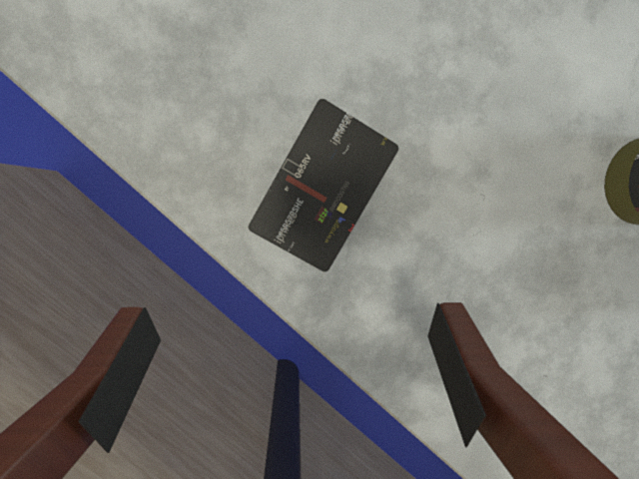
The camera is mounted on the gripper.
Depth-wise, along the approach, the surface at (278, 39) lies in front of the fingers by 132 mm.
Distance from the fingertips to the card: 94 mm.
The side of the gripper that the surface at (278, 39) is on is the left.
The Euclidean distance from the gripper fingertips to the surface at (467, 133) is 153 mm.
The distance separating the surface at (403, 415) from the fingertips is 139 mm.
